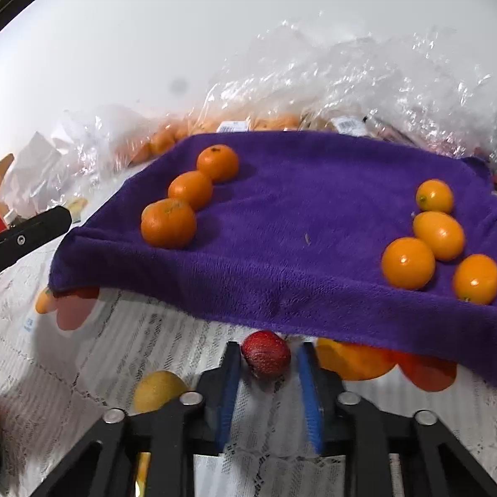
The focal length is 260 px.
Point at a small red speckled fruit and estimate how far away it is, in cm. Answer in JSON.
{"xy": [265, 353], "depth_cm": 11.3}
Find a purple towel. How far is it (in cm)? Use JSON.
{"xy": [289, 244], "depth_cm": 17.4}
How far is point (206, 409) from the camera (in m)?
0.073
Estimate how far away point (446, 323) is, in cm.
9.8
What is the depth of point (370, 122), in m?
0.249
